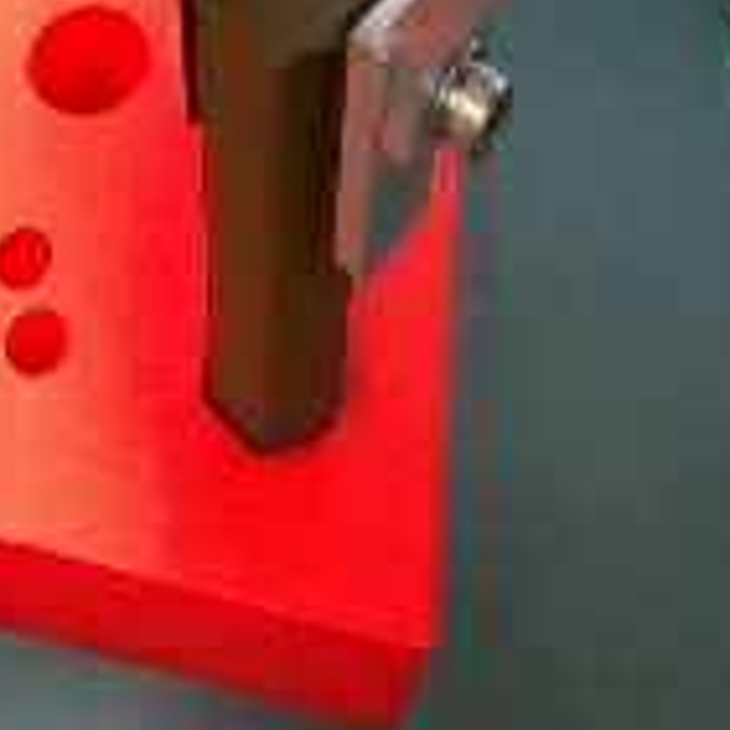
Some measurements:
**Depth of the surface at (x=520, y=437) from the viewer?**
Around 9.9 inches.

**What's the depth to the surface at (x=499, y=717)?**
Approximately 8.5 inches.

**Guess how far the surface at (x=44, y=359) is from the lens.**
It's 7.7 inches away.

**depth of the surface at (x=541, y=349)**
Its depth is about 10.5 inches.

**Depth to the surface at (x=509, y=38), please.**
12.8 inches from the camera.

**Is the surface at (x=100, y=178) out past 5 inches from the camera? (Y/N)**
Y

